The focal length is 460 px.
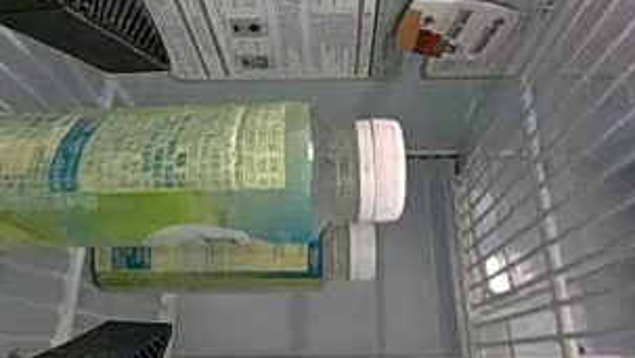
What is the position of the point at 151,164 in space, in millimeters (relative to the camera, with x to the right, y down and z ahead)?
(-56, -5, 157)

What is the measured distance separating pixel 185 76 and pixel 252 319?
0.23 m

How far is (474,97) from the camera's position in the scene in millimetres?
351

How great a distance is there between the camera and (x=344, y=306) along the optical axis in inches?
17.05

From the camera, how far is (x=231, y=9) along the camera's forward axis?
27.2 centimetres

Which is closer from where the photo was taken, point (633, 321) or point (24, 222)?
point (24, 222)

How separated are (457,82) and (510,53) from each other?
0.146 ft

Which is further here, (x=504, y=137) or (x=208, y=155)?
(x=504, y=137)

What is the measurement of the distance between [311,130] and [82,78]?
198mm

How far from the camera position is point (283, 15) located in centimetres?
27.6

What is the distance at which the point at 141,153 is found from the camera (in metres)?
0.16

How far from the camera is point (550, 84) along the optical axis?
26.6 centimetres

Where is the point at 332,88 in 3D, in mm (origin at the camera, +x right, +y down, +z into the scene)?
(11, -68, 347)

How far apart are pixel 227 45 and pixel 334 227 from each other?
0.14 m

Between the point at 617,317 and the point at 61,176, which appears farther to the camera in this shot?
the point at 617,317

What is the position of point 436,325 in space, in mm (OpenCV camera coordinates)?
(113, 139, 422)

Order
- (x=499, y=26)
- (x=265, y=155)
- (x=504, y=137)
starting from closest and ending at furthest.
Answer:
(x=265, y=155) < (x=499, y=26) < (x=504, y=137)

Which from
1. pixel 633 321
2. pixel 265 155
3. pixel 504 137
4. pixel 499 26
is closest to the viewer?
pixel 265 155

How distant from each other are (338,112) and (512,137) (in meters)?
0.14

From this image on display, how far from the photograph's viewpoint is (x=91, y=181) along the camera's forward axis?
0.517 ft

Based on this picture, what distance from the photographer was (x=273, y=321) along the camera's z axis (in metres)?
0.43

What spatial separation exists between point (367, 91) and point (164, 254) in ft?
0.61

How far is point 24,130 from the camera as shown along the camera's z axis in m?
0.17
